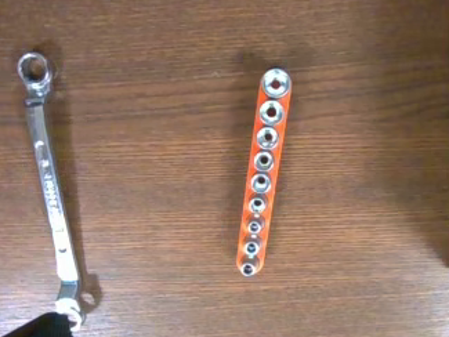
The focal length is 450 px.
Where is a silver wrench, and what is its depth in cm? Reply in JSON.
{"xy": [33, 69], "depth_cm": 26.1}
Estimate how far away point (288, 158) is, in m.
0.270
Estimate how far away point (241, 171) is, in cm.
27.1
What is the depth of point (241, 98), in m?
0.265
